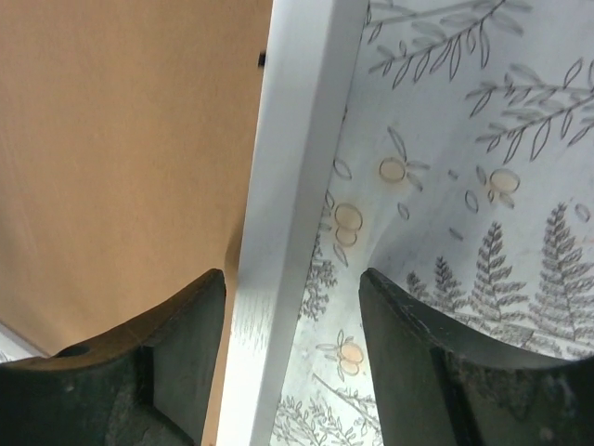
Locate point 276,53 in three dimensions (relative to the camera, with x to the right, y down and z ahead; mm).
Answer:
(-7, -53, 125)

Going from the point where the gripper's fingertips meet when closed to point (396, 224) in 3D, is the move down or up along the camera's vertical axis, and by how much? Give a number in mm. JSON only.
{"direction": "up", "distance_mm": 19}

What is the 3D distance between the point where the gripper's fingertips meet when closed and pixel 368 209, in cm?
3.7

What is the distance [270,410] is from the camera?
0.644 feet

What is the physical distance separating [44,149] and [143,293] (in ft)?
0.313

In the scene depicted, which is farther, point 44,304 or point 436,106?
point 44,304

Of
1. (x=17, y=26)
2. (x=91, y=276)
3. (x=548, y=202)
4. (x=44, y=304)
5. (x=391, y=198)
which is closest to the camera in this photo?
(x=548, y=202)

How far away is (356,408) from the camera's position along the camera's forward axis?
0.177 metres

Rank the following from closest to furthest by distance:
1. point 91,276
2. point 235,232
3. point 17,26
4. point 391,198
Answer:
point 391,198, point 235,232, point 17,26, point 91,276

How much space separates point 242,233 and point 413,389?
88 millimetres

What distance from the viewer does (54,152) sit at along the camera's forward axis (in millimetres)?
211

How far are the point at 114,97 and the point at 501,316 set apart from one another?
17.6cm

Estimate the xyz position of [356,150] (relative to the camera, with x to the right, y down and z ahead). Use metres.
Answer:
(0.020, -0.025, 0.138)

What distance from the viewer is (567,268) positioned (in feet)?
0.393

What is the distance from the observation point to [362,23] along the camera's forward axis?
0.404ft

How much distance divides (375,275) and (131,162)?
4.79 inches

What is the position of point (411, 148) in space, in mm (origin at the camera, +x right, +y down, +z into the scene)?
(37, -24, 129)

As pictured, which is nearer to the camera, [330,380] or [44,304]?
[330,380]

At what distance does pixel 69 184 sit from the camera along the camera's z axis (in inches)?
8.43

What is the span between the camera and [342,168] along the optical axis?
0.467ft

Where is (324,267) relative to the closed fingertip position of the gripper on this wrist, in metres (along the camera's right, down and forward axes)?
(0.013, -0.002, 0.011)

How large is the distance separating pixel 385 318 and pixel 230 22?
0.108 metres

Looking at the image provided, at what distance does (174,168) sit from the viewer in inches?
6.66

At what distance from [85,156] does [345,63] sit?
14.2cm

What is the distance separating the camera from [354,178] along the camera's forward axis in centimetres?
14.2

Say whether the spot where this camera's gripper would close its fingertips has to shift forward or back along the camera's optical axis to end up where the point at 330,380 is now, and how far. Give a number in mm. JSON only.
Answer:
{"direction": "forward", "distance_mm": 29}

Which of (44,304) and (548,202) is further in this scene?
(44,304)
